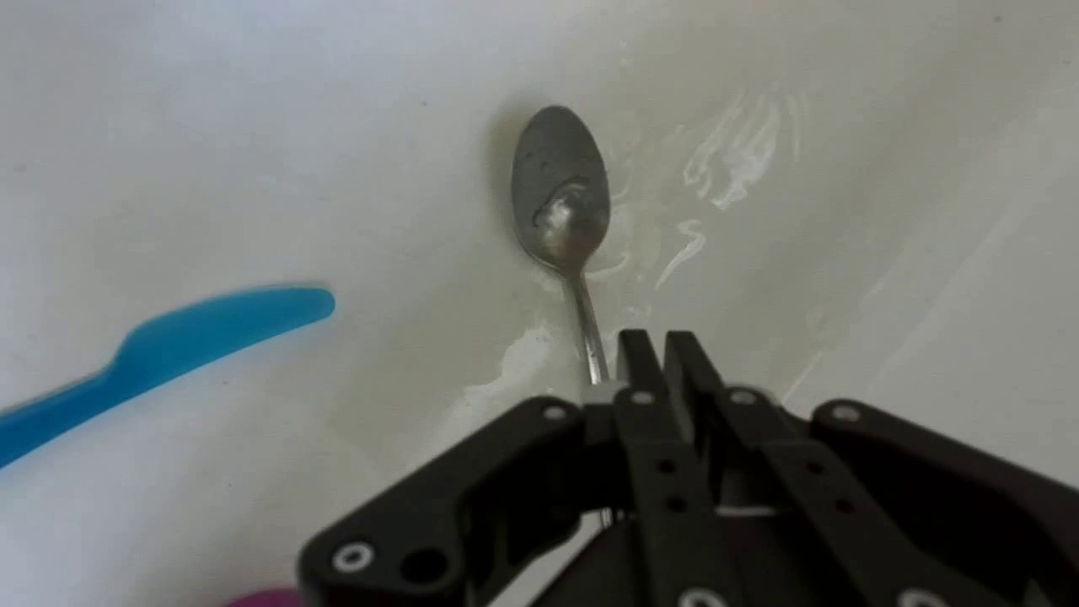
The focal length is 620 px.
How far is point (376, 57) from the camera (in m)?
0.232
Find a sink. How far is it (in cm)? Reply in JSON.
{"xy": [204, 129], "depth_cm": 22.1}
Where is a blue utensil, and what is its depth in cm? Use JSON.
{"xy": [170, 366], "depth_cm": 22.7}
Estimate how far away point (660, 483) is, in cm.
9.3
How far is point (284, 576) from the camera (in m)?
0.079
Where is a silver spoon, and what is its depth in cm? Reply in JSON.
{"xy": [560, 196], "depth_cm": 24.8}
